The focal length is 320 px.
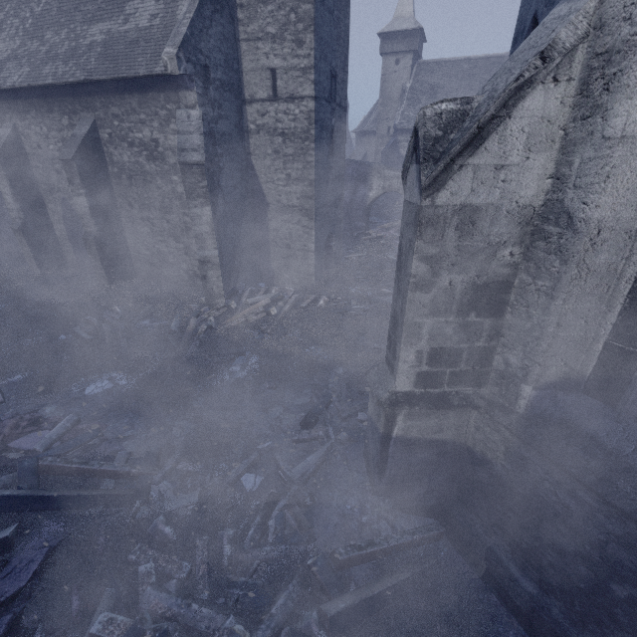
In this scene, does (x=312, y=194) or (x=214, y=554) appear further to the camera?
(x=312, y=194)

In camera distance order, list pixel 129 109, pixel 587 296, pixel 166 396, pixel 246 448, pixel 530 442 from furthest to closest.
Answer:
pixel 129 109 > pixel 166 396 > pixel 246 448 > pixel 530 442 > pixel 587 296

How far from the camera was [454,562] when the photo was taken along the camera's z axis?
4.45m

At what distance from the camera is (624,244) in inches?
105

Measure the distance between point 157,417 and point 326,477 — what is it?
405 cm

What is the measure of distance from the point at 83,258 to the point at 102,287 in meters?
2.98

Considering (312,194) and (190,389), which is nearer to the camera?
(190,389)

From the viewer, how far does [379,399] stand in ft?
12.9

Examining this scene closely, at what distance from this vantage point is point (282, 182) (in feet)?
37.7

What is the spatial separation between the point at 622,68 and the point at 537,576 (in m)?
5.10

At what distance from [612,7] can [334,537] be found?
19.5 ft

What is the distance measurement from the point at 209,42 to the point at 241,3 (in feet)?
6.40

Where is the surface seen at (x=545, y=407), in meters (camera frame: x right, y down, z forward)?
(2.45, 0.96, 3.44)

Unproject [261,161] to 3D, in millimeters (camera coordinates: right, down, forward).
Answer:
(-2058, -5637, 11453)

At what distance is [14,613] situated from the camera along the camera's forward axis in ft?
11.7

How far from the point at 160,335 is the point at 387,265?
10.4 meters

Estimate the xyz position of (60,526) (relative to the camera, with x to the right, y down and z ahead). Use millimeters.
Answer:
(-3732, 2998, 4602)

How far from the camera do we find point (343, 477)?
4.99 meters

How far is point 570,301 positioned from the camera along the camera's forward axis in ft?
9.57

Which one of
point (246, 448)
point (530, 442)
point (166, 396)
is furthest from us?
point (166, 396)

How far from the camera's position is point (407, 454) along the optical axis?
172 inches

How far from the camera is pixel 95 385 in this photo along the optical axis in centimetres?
759

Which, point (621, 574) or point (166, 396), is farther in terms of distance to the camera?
point (166, 396)
